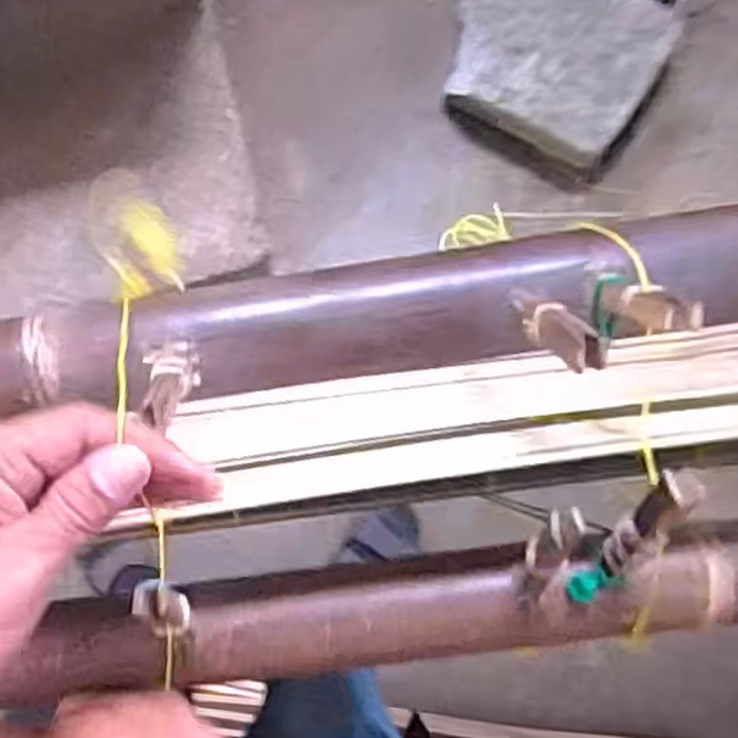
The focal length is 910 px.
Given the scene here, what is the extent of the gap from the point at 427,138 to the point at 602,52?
226mm

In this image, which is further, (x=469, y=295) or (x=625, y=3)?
(x=625, y=3)

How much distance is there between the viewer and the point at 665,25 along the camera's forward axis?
1.231m

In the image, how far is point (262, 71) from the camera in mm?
1223

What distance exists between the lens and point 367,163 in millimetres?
1260

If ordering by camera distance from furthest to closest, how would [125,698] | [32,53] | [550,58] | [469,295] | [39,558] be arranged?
[550,58]
[32,53]
[469,295]
[125,698]
[39,558]

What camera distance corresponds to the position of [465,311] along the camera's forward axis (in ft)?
1.341

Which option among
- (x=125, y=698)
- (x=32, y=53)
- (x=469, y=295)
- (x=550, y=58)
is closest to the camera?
(x=125, y=698)

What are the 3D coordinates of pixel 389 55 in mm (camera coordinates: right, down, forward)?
(19, -406, 1258)

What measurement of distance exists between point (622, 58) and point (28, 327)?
989 millimetres

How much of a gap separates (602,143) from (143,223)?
903 millimetres

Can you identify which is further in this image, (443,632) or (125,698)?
(443,632)

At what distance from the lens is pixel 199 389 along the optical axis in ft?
1.322

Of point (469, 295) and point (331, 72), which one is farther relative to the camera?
point (331, 72)

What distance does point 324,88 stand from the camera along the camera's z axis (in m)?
1.247

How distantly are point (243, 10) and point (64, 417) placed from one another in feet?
3.416

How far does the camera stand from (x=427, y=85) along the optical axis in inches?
49.61

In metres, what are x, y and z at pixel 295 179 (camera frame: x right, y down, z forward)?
(-0.103, -0.251, 1.247)

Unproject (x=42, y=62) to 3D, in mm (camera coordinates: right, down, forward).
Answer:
(-370, -344, 1024)

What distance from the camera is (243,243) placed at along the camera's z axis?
1028 mm

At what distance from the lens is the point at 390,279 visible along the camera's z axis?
0.413m

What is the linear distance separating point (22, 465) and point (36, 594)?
1.62 inches

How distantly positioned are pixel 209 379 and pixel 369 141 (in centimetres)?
91.6
